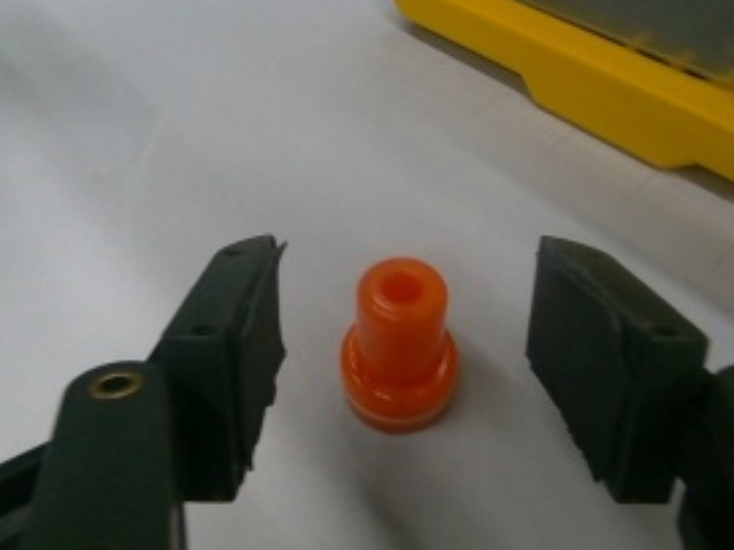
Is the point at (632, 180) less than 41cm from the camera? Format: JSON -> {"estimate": true}
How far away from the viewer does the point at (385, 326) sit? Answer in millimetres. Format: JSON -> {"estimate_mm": 108}
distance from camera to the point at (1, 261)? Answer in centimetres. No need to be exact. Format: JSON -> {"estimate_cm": 17}
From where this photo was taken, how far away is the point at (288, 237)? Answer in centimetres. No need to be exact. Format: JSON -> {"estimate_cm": 17}
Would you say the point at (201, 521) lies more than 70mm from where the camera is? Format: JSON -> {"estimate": true}
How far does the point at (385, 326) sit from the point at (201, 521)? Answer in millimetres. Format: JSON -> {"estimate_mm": 57}
